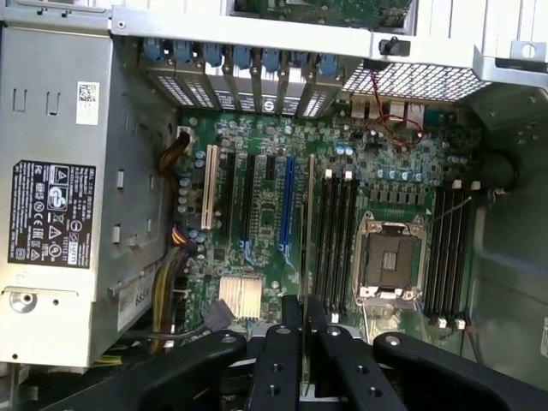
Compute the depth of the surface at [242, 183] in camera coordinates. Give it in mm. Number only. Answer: 356
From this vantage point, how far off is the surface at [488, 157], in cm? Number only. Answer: 35
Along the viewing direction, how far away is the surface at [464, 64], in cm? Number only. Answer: 21
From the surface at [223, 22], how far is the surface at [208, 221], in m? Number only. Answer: 0.19
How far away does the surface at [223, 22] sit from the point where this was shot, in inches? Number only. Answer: 8
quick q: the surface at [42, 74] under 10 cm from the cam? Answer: No
